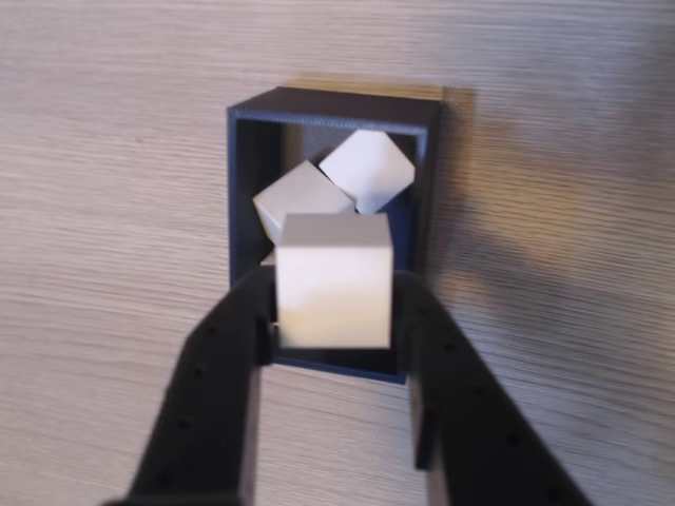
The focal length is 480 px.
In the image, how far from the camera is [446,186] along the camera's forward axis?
0.546ft

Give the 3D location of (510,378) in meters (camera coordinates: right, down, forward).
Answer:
(0.073, 0.056, 0.176)

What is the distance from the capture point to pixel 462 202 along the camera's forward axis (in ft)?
0.546

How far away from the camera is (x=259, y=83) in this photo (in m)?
0.171

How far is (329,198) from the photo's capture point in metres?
0.151

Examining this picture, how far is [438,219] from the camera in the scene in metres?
0.170

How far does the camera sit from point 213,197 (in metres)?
0.181

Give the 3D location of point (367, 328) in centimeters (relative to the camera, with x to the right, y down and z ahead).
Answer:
(1.0, 2.1, 11.4)

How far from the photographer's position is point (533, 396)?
0.176 m

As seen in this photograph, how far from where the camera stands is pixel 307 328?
115mm
